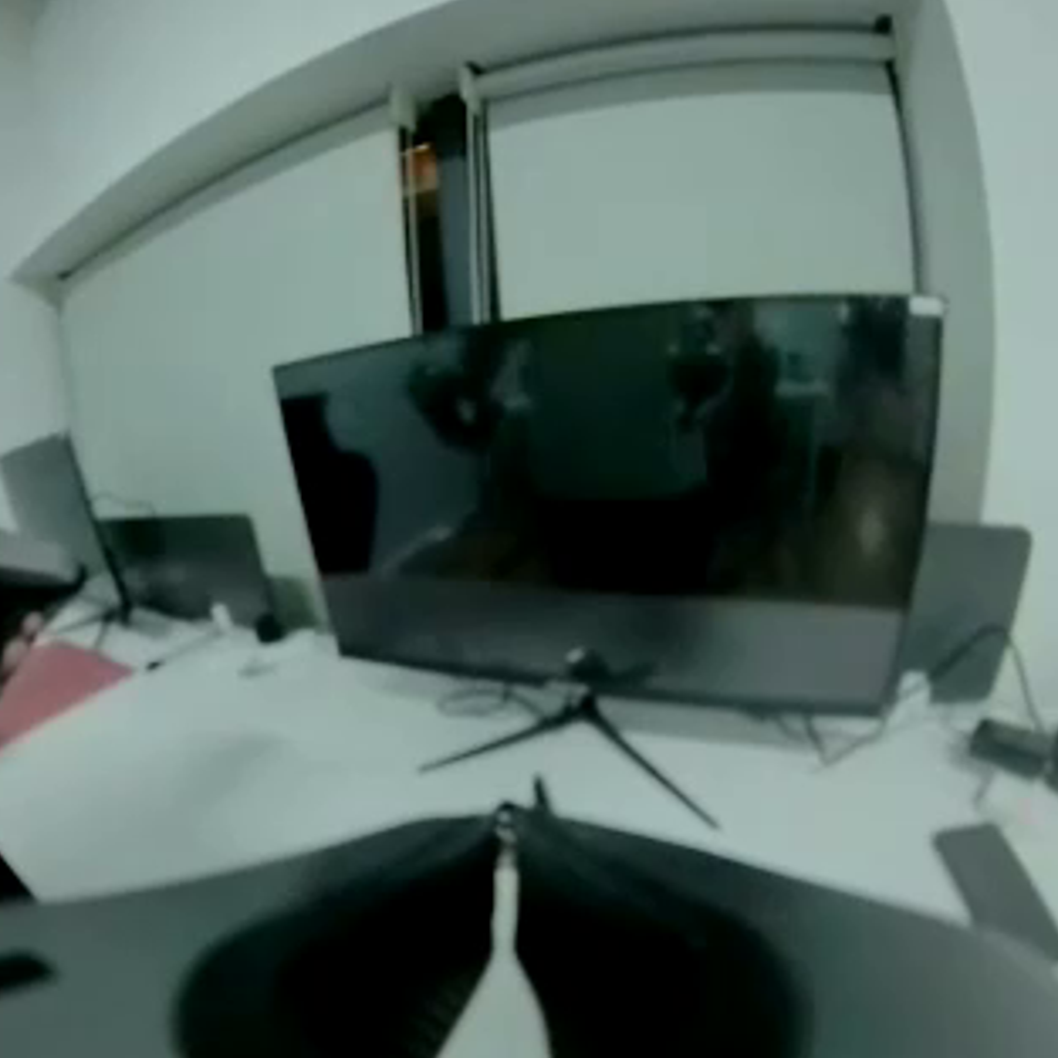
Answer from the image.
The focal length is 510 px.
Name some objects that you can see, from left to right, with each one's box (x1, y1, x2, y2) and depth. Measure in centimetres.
1. black computer monitor: [101, 514, 274, 629], 97.8 cm
2. black computer monitor: [274, 294, 940, 713], 39.6 cm
3. black cable: [436, 679, 544, 720], 68.3 cm

